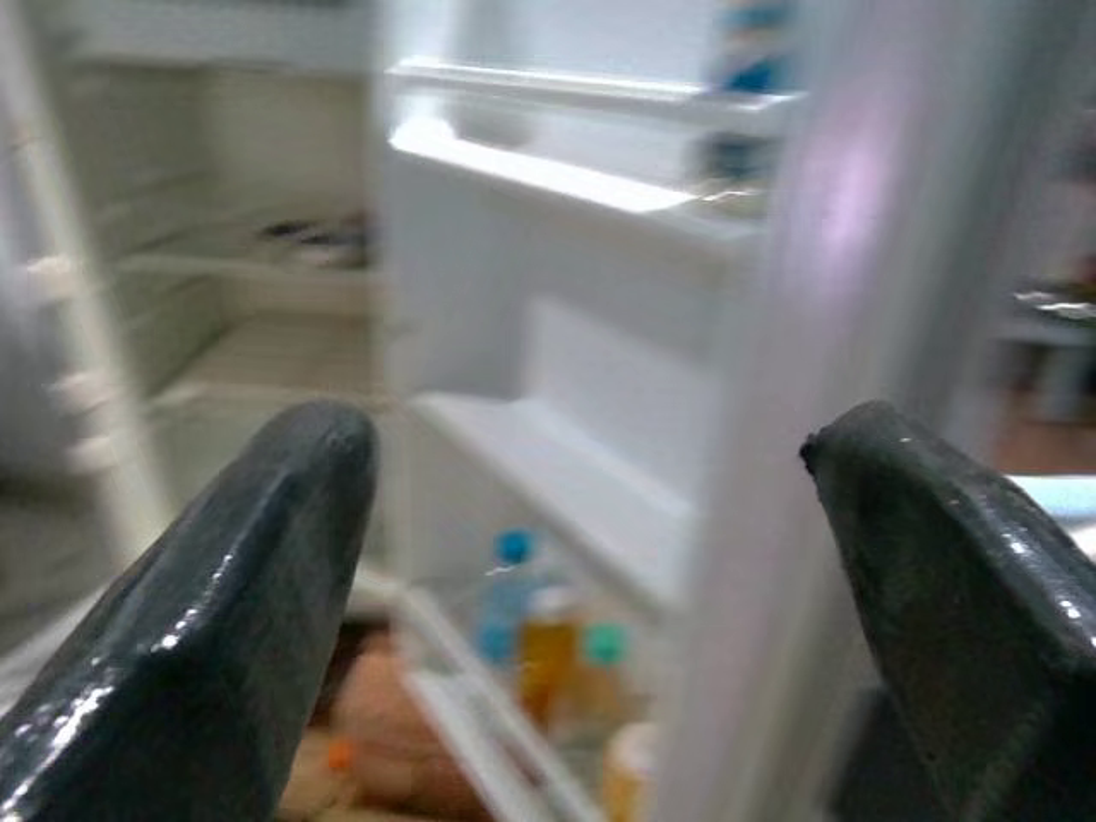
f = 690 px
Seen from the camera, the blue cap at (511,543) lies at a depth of 588 mm.
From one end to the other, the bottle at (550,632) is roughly 111 mm.
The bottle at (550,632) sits 541 mm from the camera.
